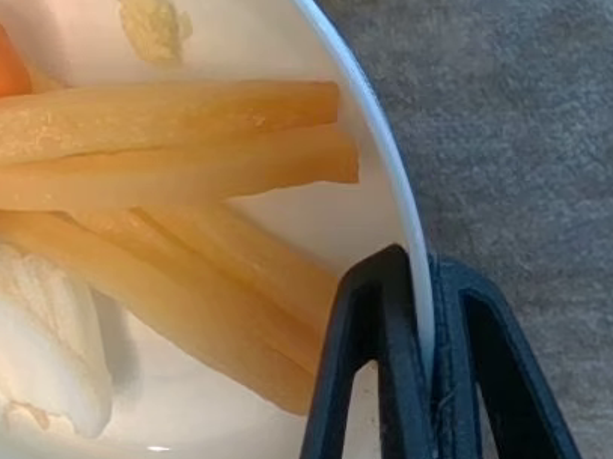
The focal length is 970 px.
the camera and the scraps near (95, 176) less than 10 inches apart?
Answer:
yes
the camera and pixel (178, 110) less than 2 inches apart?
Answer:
no
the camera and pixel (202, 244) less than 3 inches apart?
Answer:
no
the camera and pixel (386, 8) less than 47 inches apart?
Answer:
yes
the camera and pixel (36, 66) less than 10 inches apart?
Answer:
yes
